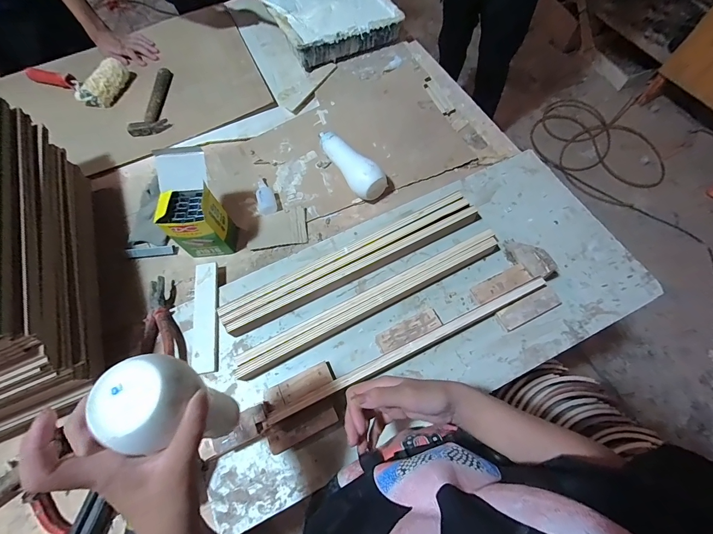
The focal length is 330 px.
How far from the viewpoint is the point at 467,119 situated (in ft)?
2.428

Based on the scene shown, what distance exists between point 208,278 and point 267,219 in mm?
156

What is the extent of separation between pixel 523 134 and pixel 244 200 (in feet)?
5.208

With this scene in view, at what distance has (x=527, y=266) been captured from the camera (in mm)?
555

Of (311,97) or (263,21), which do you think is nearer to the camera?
(311,97)

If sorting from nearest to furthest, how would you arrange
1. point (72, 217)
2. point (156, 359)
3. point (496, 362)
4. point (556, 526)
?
point (556, 526)
point (156, 359)
point (496, 362)
point (72, 217)

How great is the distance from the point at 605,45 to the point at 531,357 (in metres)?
2.202

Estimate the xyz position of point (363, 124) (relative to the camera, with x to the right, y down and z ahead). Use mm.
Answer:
(15, -311, 729)

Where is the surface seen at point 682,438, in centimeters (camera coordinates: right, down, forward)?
(118.2, 62.1, 121.0)

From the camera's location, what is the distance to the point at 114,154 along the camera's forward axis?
753 mm

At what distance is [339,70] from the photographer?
2.652 feet

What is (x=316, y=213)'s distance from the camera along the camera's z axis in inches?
25.96

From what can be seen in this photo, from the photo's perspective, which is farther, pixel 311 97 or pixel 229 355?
pixel 311 97

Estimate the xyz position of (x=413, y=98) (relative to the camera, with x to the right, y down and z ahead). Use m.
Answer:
(0.125, -0.372, 0.736)

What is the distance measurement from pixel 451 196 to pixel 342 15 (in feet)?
1.827

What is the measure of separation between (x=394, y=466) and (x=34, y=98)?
113.9cm

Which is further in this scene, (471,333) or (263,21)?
(263,21)

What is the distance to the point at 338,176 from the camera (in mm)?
693

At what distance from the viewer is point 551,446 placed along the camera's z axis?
1.103ft

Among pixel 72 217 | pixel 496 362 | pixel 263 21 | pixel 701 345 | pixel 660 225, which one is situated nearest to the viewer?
pixel 496 362

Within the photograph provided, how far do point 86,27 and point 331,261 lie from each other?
0.978 m

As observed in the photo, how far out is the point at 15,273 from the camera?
42.3cm

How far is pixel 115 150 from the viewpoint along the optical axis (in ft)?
2.488
